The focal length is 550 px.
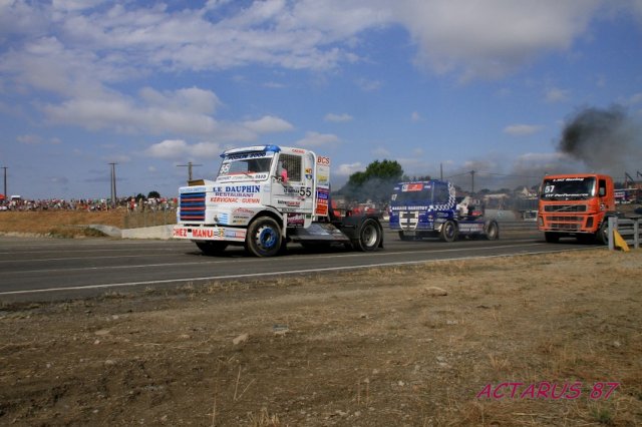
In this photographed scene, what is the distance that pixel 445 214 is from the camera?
74.9ft

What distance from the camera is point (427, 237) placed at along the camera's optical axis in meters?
24.2

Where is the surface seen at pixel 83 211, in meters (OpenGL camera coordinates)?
(-18.91, 0.12, -43.69)

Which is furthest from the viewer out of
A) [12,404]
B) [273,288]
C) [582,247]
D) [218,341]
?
[582,247]

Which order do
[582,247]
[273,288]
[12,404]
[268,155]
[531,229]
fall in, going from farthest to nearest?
[531,229] → [582,247] → [268,155] → [273,288] → [12,404]

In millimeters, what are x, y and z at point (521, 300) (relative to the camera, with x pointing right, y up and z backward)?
(2704, -1172, -7406)

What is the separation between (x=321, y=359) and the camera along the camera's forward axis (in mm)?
4547

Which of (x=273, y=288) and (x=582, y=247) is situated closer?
(x=273, y=288)

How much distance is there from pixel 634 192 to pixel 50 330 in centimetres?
3079

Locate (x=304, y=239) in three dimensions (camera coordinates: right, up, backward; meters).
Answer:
(-0.46, -0.72, -15.38)

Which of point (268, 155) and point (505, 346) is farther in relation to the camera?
point (268, 155)

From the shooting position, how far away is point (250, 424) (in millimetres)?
3270

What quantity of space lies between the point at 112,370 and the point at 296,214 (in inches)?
441

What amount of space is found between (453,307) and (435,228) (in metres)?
16.2

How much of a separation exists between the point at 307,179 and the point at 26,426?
41.3ft

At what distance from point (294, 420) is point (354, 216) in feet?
44.9

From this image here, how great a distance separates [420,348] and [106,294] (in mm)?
4908

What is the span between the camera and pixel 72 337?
200 inches

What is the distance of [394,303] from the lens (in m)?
7.11

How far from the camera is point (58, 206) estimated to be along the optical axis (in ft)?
178

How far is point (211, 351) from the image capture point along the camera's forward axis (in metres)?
4.66

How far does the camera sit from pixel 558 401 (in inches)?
146

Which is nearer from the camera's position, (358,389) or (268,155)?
(358,389)
